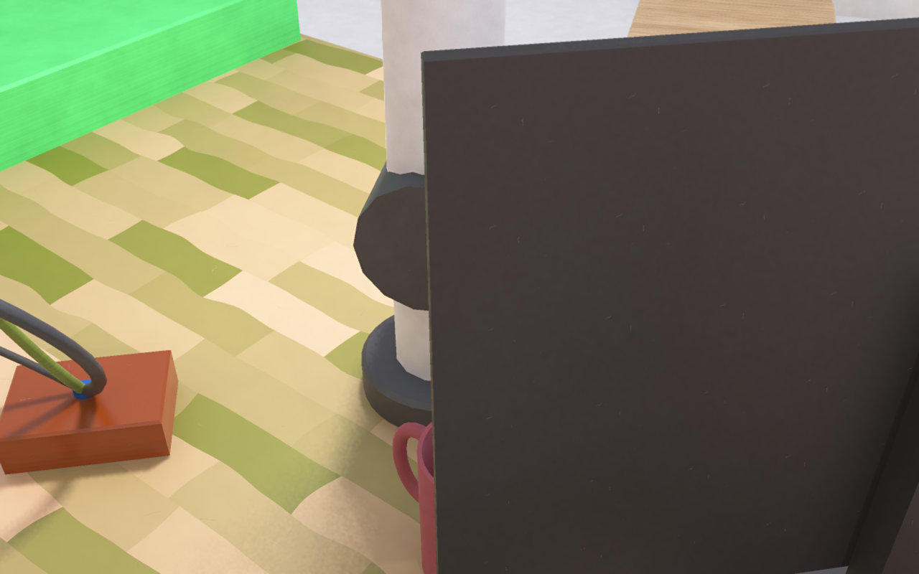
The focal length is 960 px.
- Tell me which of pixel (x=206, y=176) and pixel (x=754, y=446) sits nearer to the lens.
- Pixel (x=754, y=446).
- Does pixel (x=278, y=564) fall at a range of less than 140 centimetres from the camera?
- Yes.
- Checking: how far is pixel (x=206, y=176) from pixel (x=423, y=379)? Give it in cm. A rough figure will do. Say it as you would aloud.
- Forty-six centimetres.
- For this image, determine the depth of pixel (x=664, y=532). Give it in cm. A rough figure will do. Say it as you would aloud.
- Fifty-one centimetres.
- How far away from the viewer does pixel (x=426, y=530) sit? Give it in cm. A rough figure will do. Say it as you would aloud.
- Sixty-one centimetres.
